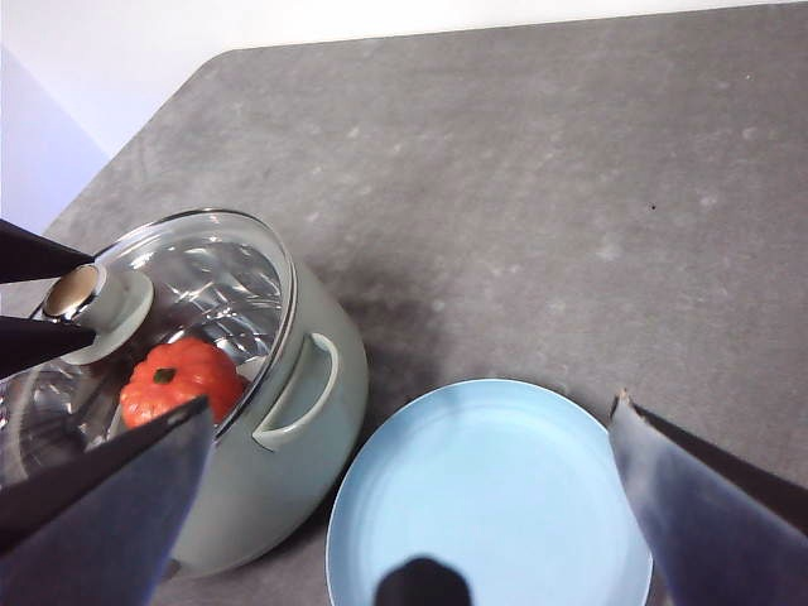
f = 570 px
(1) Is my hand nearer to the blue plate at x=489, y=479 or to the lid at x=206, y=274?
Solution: blue plate
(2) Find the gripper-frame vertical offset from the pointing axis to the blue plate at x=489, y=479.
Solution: down 0.179 m
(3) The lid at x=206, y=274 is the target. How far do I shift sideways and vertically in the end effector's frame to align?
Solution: left 0.170 m, then down 0.076 m
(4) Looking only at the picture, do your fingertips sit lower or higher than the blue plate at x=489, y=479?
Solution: higher
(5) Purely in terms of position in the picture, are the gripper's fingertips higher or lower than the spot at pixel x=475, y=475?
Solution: higher
